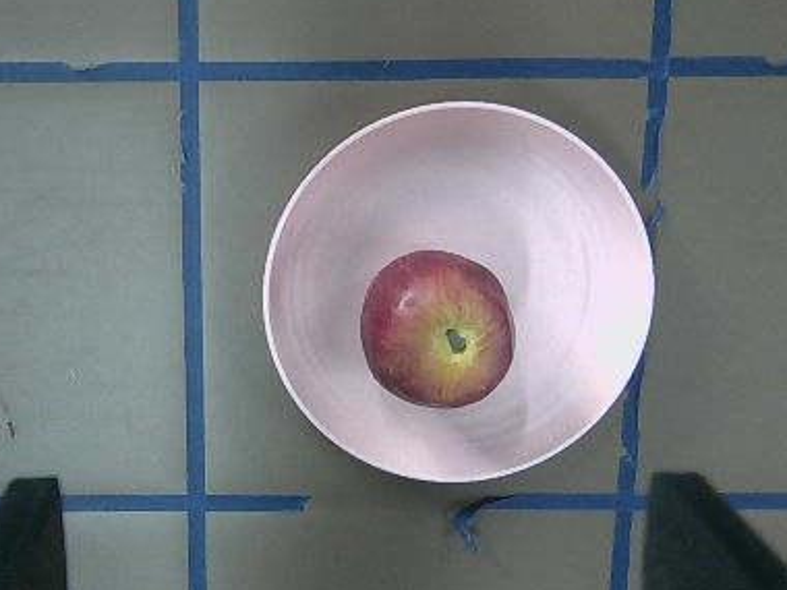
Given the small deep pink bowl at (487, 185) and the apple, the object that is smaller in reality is the apple.
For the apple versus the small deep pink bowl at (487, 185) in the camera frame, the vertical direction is down.
